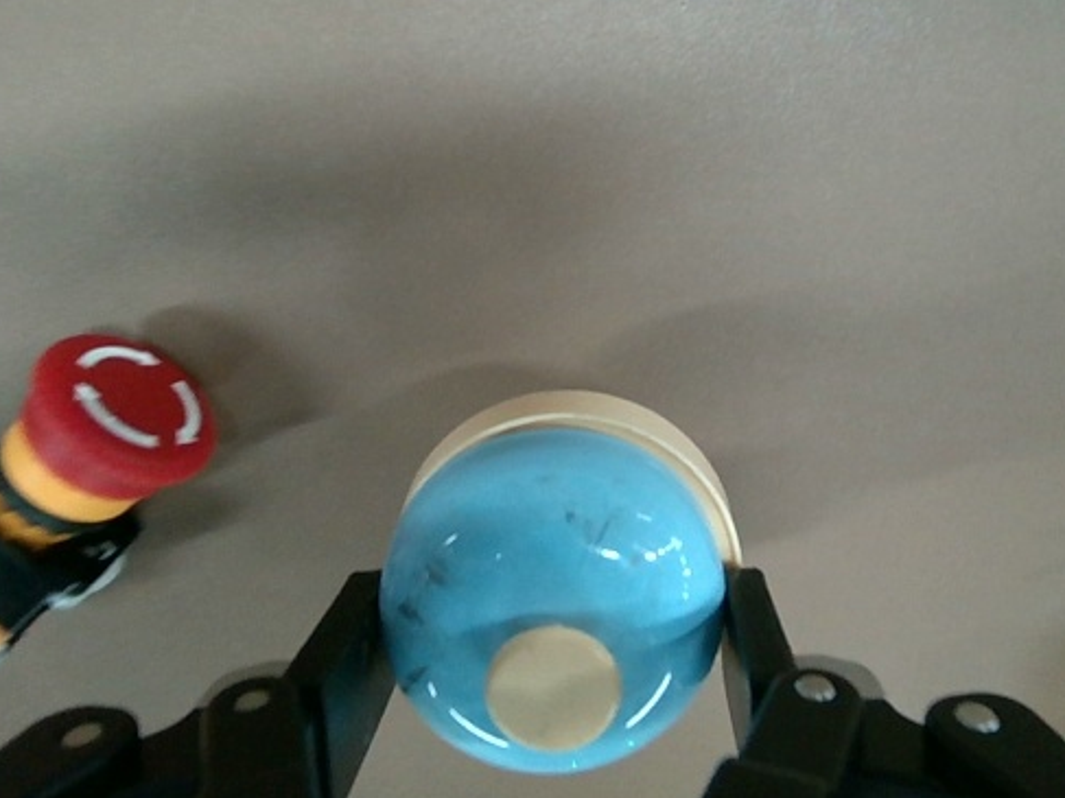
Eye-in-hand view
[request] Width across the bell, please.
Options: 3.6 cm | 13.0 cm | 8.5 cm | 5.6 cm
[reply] 5.6 cm
